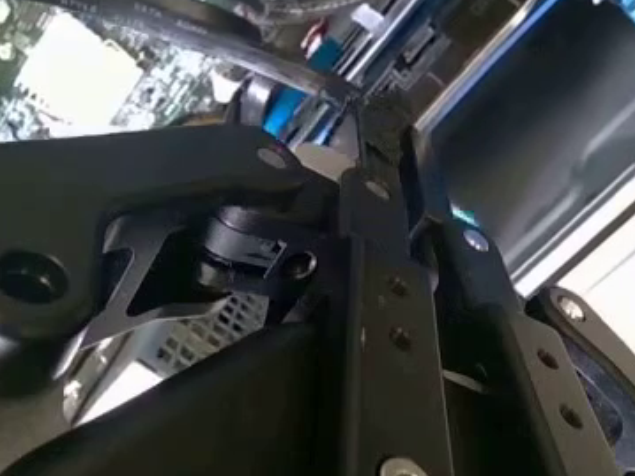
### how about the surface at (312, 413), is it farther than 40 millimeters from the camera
yes

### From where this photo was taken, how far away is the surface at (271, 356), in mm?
83 millimeters

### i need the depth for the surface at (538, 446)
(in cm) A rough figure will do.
8 centimeters

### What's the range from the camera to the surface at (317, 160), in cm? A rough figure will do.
13 centimeters

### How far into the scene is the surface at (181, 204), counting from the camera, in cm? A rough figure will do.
9 centimeters

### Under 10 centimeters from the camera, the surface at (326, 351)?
yes

